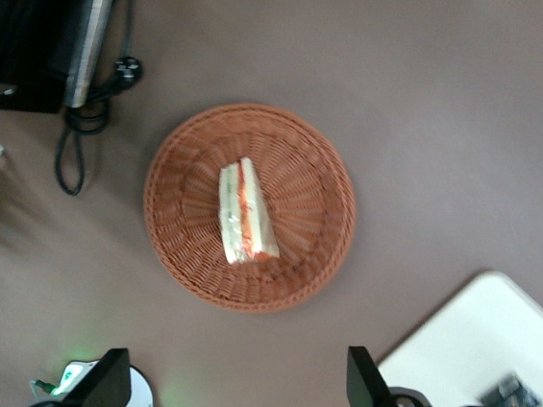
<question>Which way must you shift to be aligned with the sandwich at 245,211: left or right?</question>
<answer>left</answer>
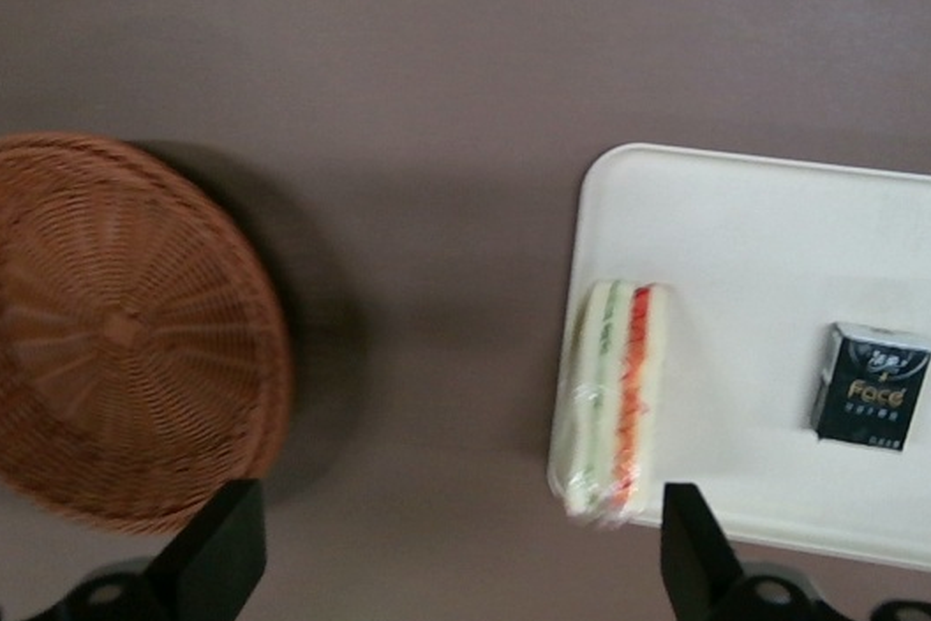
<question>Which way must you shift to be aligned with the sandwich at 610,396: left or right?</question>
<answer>right</answer>
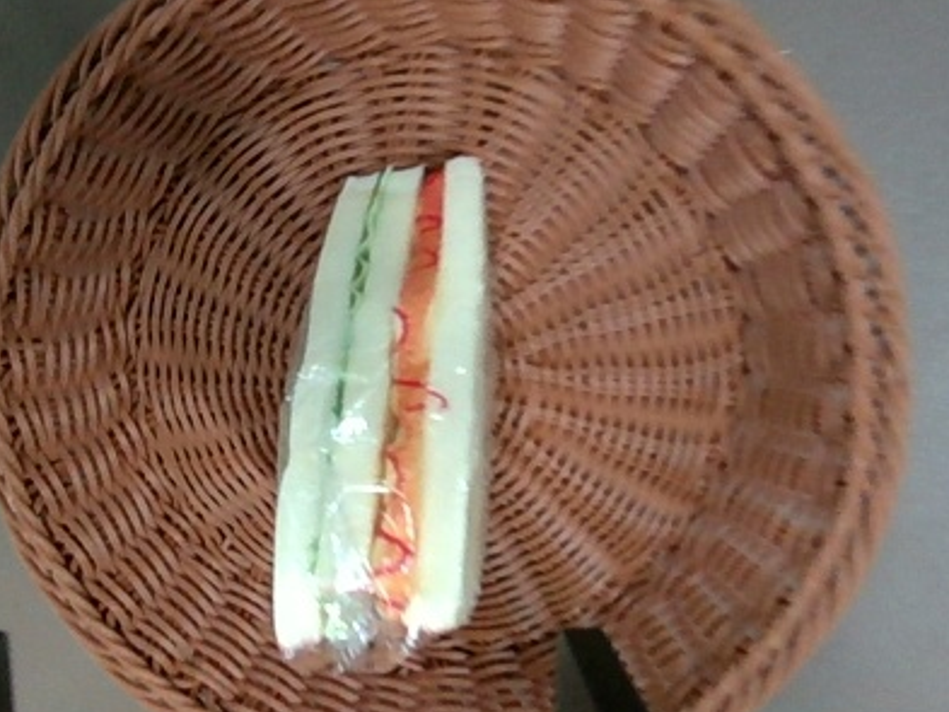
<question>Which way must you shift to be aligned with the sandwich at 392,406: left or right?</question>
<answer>right</answer>
